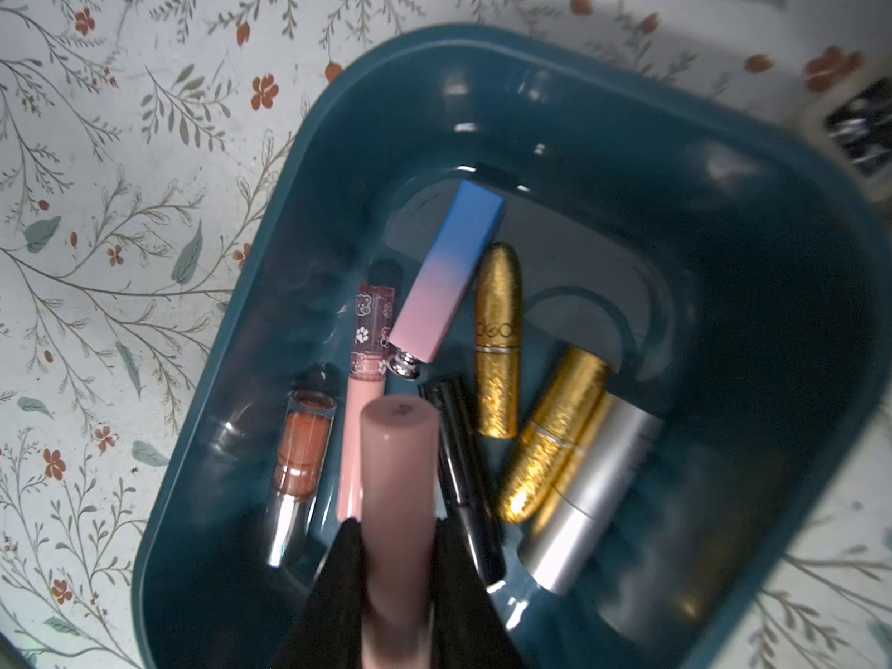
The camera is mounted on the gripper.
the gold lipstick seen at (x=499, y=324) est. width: 18mm
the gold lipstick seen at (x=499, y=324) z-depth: 151mm
